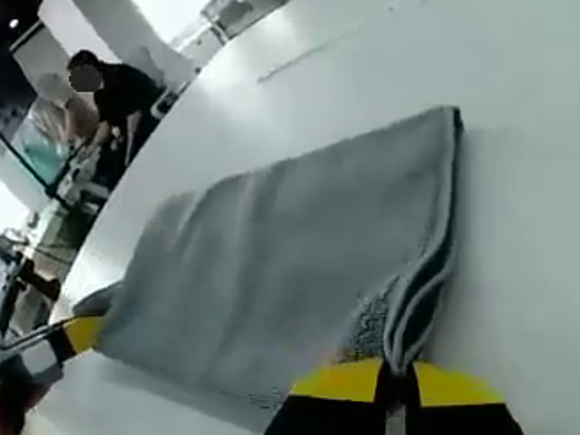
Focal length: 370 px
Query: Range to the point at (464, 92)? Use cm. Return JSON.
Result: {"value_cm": 23.7}
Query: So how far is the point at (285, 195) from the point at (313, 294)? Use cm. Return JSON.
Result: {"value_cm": 8.4}
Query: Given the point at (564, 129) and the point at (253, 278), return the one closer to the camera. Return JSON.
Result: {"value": "point at (564, 129)"}
